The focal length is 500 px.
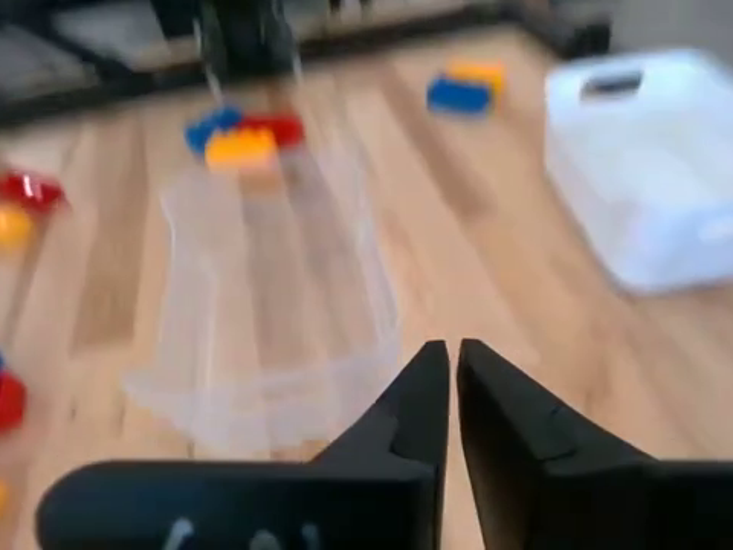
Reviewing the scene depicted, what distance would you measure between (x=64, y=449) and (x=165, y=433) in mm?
61

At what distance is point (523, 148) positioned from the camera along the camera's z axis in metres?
0.475

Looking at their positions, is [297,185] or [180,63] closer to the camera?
[297,185]

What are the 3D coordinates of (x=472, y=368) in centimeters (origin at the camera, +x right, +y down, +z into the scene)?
(1.9, 1.7, 8.7)

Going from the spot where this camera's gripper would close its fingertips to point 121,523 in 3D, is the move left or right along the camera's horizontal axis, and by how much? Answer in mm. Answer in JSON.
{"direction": "left", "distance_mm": 37}

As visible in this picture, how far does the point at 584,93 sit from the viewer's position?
0.422 m

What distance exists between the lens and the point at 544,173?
442 mm

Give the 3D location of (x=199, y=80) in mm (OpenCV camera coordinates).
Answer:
(-213, -250, 651)

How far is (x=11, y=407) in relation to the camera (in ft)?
1.076

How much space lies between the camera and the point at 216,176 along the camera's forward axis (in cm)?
50.6

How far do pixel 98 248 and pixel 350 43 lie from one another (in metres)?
0.424

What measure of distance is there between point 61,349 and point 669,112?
531mm

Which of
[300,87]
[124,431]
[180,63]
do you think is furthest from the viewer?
[180,63]

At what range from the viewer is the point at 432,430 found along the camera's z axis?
65 mm

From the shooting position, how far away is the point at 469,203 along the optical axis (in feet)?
1.399

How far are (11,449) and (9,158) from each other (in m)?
0.398

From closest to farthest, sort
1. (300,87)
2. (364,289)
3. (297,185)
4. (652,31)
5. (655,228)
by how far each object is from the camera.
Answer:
(655,228) → (364,289) → (297,185) → (300,87) → (652,31)

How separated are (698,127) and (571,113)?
10.7cm

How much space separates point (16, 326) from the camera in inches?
15.55

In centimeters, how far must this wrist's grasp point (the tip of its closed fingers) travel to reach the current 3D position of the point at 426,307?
24.4

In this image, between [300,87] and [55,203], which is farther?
[300,87]

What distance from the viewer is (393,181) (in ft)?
1.525

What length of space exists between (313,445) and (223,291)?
0.154 metres

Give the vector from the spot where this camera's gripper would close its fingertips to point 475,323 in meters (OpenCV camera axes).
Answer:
(0.056, 0.014, 0.227)

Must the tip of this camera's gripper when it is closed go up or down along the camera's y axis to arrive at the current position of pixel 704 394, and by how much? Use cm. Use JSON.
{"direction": "down", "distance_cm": 5.2}

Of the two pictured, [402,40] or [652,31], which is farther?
[652,31]

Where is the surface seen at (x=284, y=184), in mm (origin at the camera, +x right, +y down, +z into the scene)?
(-77, -87, 482)
